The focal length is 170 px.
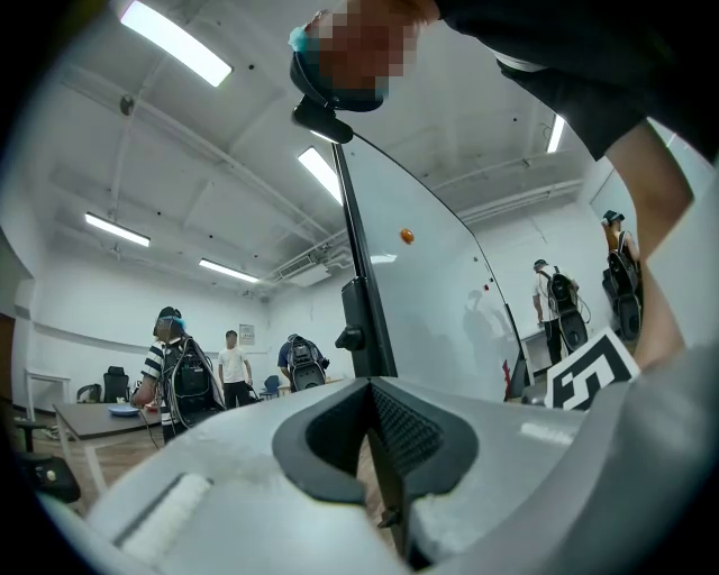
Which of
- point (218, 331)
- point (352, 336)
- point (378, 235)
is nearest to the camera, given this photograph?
point (352, 336)

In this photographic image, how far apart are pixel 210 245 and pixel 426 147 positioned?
413.8cm

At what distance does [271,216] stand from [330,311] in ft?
7.259

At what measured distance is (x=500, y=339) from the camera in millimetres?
522

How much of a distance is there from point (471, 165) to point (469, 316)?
3.439m

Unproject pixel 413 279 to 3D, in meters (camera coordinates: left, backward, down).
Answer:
(-0.077, -0.263, -0.020)

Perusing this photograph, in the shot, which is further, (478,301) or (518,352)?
(518,352)

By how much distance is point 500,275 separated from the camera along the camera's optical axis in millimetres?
2418

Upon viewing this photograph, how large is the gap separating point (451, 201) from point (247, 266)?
176.68 inches

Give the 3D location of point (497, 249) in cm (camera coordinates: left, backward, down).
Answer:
(-231.9, -250.9, -73.9)

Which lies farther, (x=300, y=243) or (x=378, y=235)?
(x=300, y=243)

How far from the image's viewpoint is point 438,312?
0.275 m

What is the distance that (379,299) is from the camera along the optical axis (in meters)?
0.188

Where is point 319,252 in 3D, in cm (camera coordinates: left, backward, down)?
(88.8, -318.4, -76.9)

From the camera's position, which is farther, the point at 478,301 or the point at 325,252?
the point at 325,252

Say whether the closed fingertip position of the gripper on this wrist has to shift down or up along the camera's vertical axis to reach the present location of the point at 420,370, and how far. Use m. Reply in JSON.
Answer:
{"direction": "down", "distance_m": 0.043}

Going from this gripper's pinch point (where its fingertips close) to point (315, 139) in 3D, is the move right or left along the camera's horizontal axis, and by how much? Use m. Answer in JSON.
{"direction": "left", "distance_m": 0.654}

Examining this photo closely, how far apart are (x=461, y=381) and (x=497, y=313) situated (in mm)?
556

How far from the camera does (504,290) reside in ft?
7.686

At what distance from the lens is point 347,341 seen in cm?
14.9

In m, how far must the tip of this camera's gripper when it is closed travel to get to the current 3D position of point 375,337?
0.050

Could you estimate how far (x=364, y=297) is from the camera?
168mm

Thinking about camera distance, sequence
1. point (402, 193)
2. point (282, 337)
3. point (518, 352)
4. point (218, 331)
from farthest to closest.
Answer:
point (282, 337) > point (218, 331) > point (518, 352) > point (402, 193)

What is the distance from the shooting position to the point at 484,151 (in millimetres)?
2028

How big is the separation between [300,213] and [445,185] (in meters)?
2.532

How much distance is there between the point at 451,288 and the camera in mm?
360

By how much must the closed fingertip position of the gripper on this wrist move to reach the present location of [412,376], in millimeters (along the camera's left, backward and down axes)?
(-46, -68, 44)
